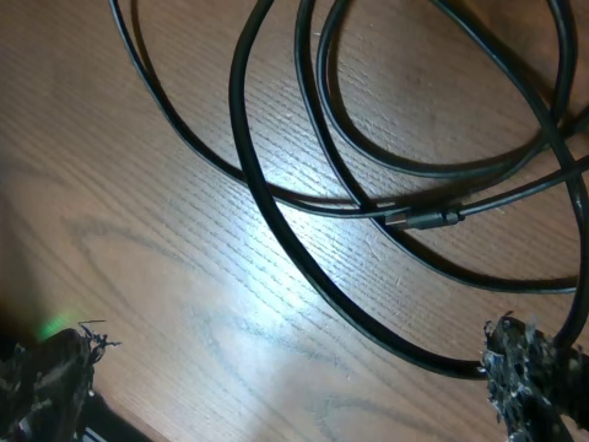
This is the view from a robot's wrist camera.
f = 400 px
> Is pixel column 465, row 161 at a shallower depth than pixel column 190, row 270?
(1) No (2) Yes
(2)
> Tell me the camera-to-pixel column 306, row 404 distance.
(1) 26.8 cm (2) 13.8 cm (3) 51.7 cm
(1)
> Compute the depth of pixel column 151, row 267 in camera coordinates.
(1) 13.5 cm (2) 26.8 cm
(2)
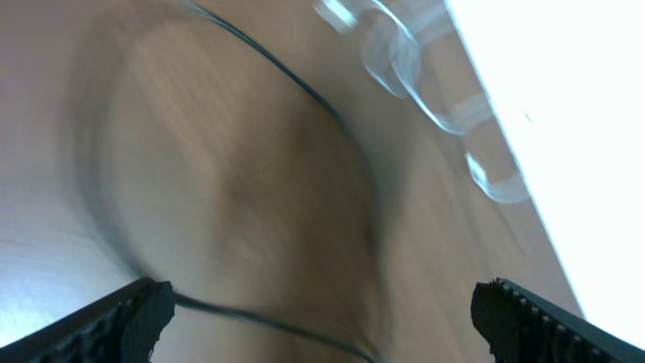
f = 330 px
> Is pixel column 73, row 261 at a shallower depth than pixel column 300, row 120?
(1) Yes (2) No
(1)
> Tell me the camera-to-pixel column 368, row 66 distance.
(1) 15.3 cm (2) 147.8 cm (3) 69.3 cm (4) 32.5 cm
(4)
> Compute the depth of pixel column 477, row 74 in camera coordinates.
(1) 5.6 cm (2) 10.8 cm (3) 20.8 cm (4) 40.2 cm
(4)
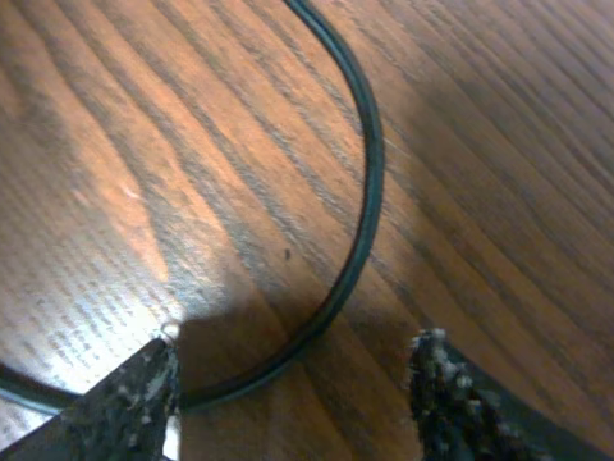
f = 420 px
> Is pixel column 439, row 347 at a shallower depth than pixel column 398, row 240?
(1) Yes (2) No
(1)
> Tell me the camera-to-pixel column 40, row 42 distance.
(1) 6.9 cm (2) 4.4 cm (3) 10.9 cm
(3)
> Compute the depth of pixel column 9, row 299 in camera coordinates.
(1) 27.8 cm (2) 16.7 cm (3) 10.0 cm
(3)
